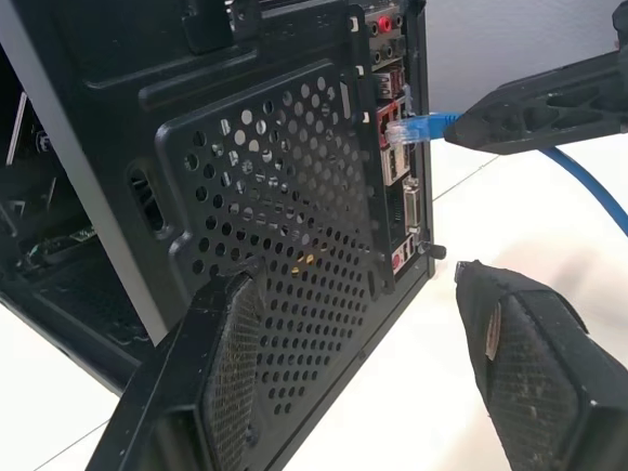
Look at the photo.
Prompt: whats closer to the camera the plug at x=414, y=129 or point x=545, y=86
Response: Point x=545, y=86

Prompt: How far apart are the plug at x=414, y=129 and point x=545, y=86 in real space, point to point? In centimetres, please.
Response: 6.5 centimetres

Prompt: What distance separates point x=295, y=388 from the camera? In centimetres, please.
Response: 19.6 centimetres

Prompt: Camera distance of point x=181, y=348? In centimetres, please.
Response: 7.0 centimetres

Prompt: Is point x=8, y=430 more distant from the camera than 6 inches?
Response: Yes

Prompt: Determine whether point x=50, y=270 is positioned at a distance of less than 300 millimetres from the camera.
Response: No

